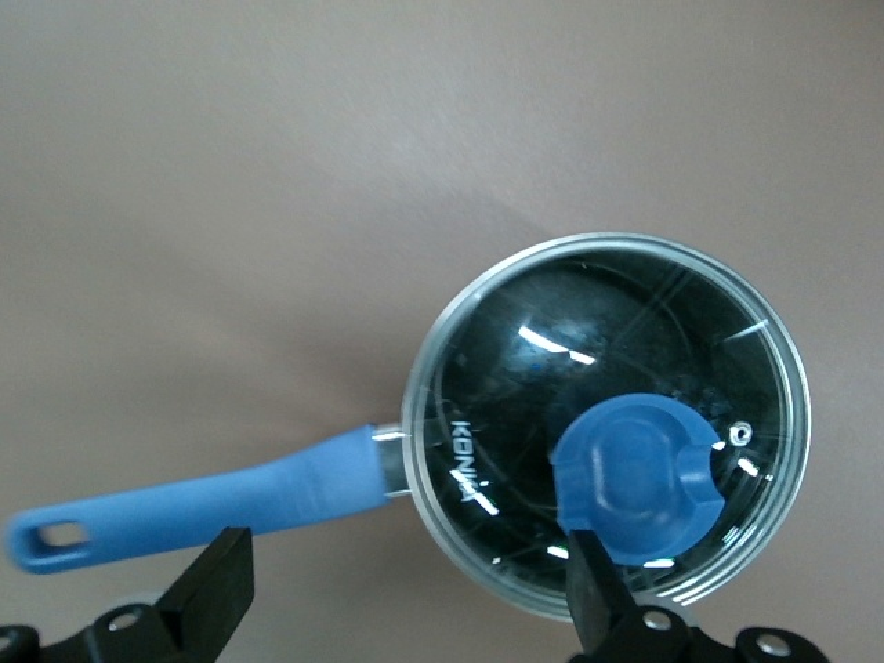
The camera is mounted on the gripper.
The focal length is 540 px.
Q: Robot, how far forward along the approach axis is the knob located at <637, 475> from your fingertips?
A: 27 mm
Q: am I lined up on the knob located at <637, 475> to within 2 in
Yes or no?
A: no
